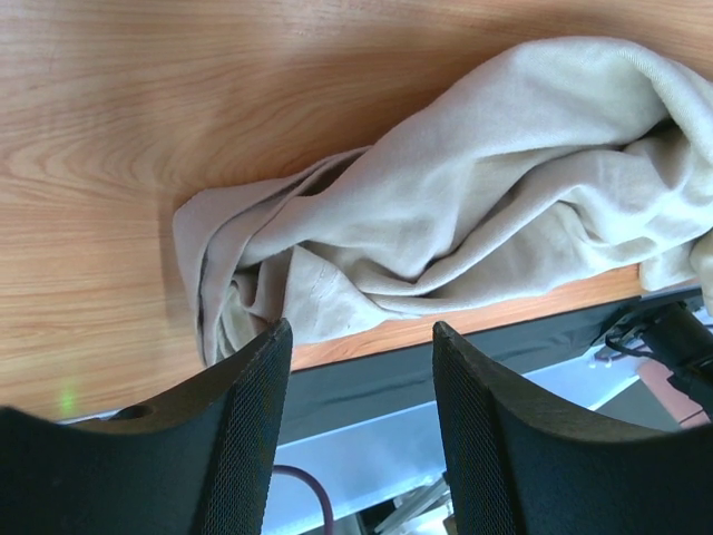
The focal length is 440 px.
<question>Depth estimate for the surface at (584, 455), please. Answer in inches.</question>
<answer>1.9 inches</answer>
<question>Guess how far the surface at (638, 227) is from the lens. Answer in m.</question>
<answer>0.217 meters</answer>
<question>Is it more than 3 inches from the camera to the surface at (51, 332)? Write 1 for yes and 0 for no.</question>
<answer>1</answer>
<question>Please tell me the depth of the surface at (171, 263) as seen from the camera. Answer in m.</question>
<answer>0.185 meters</answer>
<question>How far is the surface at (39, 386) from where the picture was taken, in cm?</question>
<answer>21.1 centimeters</answer>
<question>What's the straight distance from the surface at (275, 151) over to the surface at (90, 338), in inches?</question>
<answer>5.0 inches</answer>
